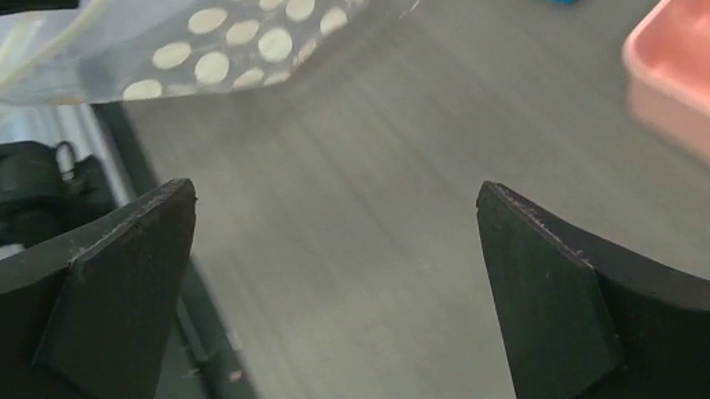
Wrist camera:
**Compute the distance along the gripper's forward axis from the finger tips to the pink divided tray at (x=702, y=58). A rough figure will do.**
22 cm

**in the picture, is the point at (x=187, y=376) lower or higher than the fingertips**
lower

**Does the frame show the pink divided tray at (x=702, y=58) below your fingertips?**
no

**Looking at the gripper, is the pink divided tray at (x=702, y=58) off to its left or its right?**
right

